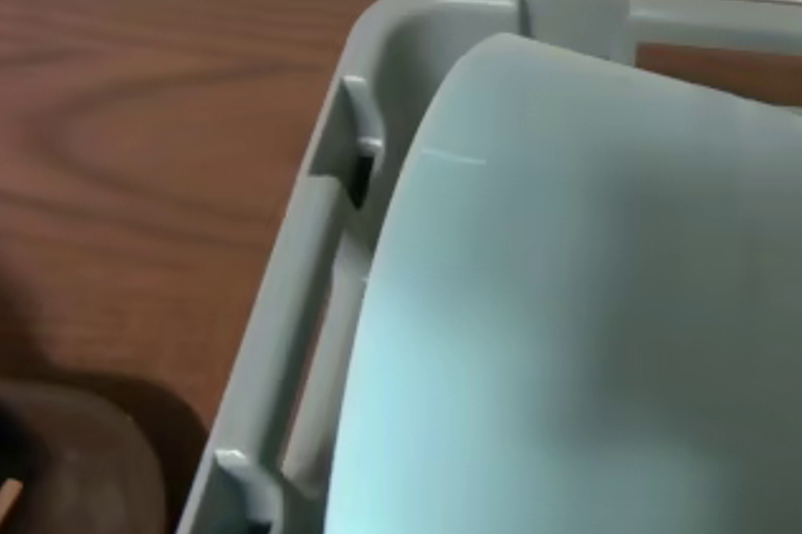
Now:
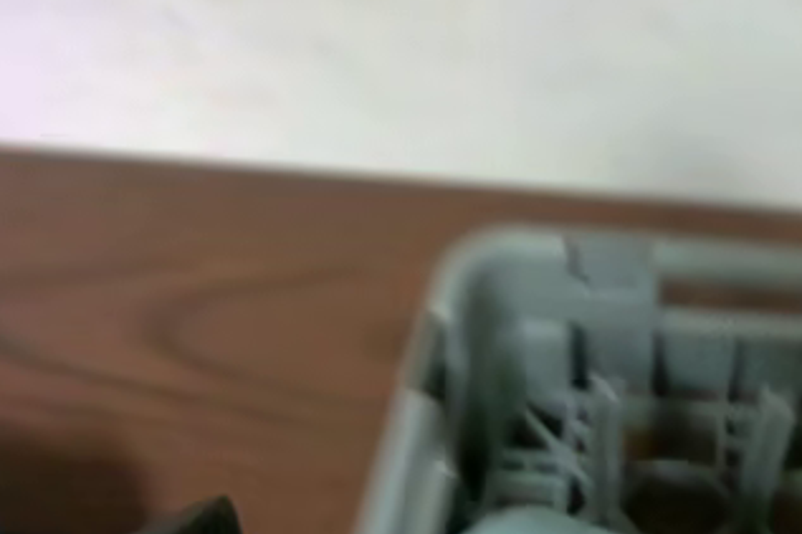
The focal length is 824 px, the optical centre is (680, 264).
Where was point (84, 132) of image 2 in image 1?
out of view
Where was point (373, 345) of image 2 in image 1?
[301, 152]
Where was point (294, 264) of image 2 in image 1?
[206, 60]
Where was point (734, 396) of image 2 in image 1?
hidden
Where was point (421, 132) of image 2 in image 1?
out of view
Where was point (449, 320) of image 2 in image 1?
[366, 91]
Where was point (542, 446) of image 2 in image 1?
hidden
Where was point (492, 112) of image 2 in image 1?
out of view
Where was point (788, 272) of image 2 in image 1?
out of view
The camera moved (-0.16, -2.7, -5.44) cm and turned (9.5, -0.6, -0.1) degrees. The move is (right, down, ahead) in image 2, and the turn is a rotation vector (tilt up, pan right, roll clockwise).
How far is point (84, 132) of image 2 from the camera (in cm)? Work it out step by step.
In image 1: out of view, so can't triangulate
Depth by eye ≈ 42.4 cm
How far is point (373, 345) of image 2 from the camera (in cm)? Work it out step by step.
In image 1: (301, 152)
Lens distortion: small
With the camera's turn undone = (301, 152) rotated by (-9.5, 0.6, 0.1) degrees = (315, 289)
Parallax in x = 315 − 373 = -58 px
Pixels from centre = 315 − 680 = -365 px
Depth = (focal length × move right − pixels from centre × move ahead) / parallax = (824 × (-0.16) − (-365) × (-5.44)) / (-58) = (-131.84 − 1985.6) / (-58) = -2117.44 / (-58) = 36.5 cm
